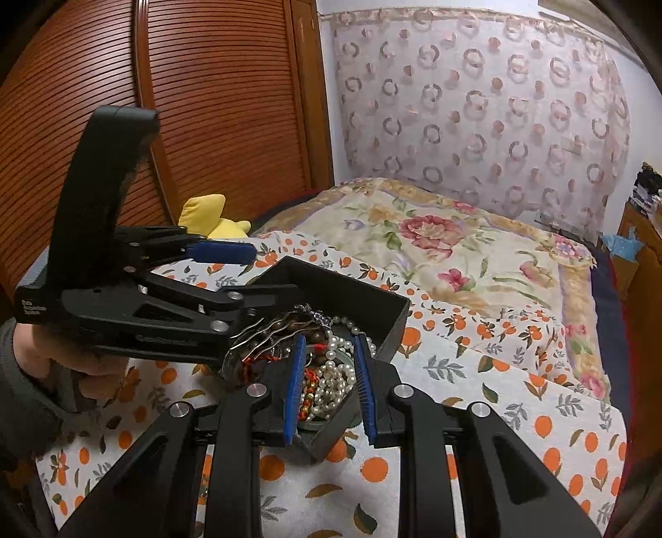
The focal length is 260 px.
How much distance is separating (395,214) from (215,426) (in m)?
1.085

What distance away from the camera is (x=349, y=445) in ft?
0.507

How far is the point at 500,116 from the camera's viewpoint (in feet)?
3.744

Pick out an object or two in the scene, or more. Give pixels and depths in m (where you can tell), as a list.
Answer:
- yellow plush toy [215,219]: 0.588 m
- black jewelry box [393,327]
- silver hair comb [269,331]: 0.222 m

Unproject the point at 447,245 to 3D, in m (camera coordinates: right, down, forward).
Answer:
(0.418, -0.121, 0.837)

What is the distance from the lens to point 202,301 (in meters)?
0.108

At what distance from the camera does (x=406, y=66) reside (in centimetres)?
129.2

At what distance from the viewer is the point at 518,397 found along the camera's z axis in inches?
6.15

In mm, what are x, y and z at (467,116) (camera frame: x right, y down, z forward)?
(945, -1116, 1292)

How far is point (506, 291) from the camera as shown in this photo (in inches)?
24.81

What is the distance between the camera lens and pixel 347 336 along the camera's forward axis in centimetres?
23.1

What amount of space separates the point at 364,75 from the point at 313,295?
2.060 m

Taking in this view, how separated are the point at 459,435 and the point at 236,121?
1.064 metres

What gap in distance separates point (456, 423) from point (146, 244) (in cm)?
19.0

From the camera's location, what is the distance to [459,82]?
1.172 meters

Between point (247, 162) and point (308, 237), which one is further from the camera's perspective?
point (247, 162)

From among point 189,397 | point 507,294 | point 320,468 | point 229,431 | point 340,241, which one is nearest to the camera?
point 229,431
